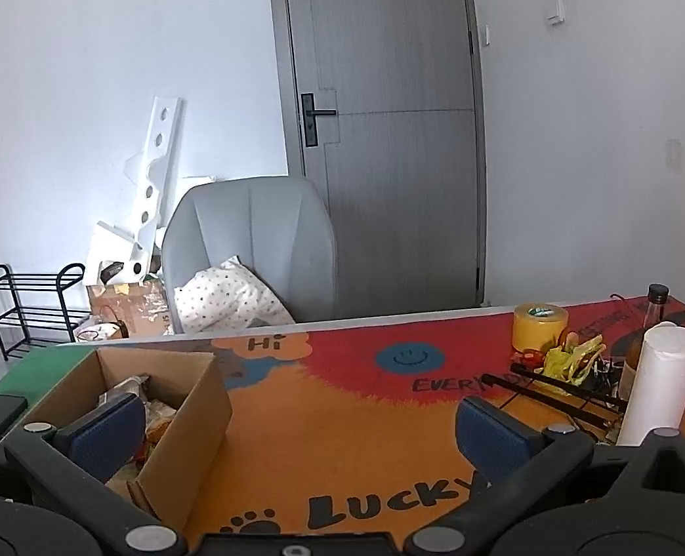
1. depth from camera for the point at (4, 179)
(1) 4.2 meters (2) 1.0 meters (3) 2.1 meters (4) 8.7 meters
(3)
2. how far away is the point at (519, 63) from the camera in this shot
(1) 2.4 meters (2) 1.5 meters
(2)
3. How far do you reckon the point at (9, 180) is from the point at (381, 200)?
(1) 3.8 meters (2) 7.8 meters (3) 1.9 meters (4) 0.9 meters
(3)
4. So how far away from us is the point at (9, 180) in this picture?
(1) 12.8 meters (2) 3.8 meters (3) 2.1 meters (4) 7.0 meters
(3)
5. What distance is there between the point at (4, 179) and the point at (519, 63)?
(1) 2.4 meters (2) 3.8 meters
(1)
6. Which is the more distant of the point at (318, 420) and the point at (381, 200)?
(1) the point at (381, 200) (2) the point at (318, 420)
(1)
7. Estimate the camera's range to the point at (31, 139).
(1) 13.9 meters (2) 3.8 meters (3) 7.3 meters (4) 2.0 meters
(4)
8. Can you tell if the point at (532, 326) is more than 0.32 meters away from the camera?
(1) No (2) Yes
(2)
